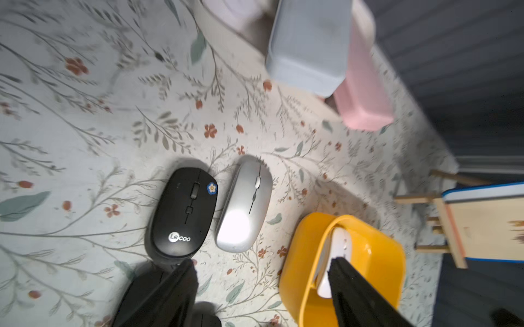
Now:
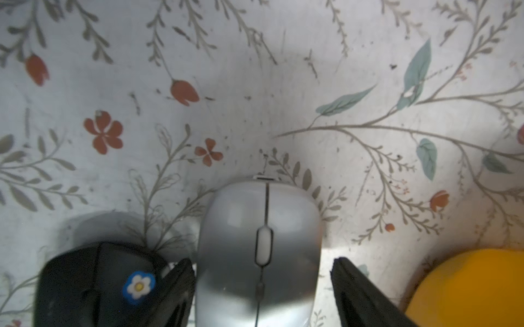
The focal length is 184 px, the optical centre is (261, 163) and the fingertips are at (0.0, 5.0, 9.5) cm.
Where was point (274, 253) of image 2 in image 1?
[260, 185]
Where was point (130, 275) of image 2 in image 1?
[209, 182]
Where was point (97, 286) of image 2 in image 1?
[198, 182]
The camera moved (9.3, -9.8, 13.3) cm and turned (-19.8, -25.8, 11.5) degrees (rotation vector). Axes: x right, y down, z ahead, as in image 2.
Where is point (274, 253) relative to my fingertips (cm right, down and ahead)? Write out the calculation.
Same point in image 1: (260, 185)
Lens distortion: small
With the camera's turn undone = (260, 185) rotated by (19.8, 25.8, -11.5) degrees = (348, 109)
Parallax in y = 109 - 253 = -144 px
Pixels from centre = 109 - 163 = -54 px
Depth = (focal length * move down - pixels from centre * move ahead) / parallax = (184 * (-9.8) - (-54) * 13.3) / (-144) = (-1803.2 - (-718.2)) / (-144) = -1085 / (-144) = 7.5 cm
Right of the camera ~ 0.5 cm
Down from the camera ~ 3.5 cm
Offset = (right, down, depth) - fingertips = (0.5, 3.5, 7.5) - (0.0, 5.0, 9.5) = (0.5, -1.5, -2.0) cm
Between the fingers? no
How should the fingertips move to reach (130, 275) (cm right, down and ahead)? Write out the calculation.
Same point in image 1: (209, 182)
Lens distortion: small
With the camera's turn undone = (209, 182) rotated by (19.8, 25.8, -11.5) degrees = (292, 119)
Parallax in x = 292 - 130 = 162 px
Pixels from centre = 292 - 261 = 31 px
Depth = (focal length * move right - pixels from centre * move ahead) / parallax = (184 * 9.3 - 31 * 13.3) / 162 = (1711.2 - 412.3) / 162 = 1298.9 / 162 = 8.0 cm
Right of the camera ~ -5.7 cm
Down from the camera ~ 4.6 cm
Offset = (right, down, depth) - fingertips = (-5.7, 4.6, 8.0) - (0.0, 5.0, 9.5) = (-5.7, -0.4, -1.5) cm
Between the fingers? no
